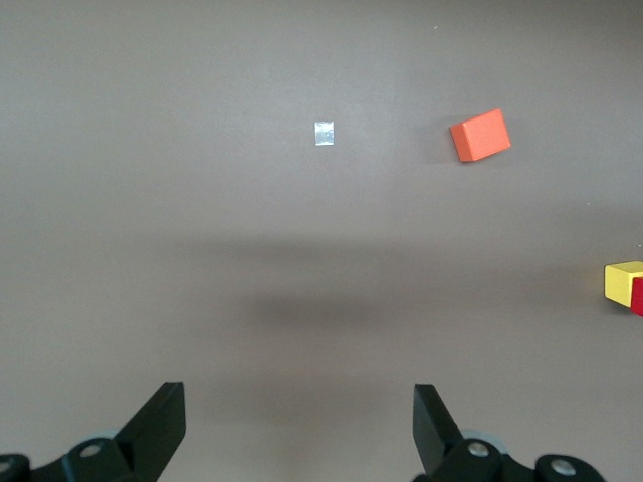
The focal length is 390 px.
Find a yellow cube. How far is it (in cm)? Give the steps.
Position in the image: (619, 275)
Endpoints: (623, 263), (623, 304)
Apparent size = 304 - 263 = 41 px
True size ≈ 5.7 cm
Depth = focal length · true size / apparent size = 390 · 5.7 / 41 = 54.2 cm
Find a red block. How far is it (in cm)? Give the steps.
Position in the image: (480, 136)
Endpoints: (474, 118), (488, 156)
Apparent size = √((488 - 474)² + (156 - 118)²) = 40 px
True size ≈ 4.9 cm
Depth = focal length · true size / apparent size = 390 · 4.9 / 40 = 47.8 cm
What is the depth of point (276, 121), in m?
0.515
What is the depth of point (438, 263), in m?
0.553
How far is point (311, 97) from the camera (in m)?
0.510
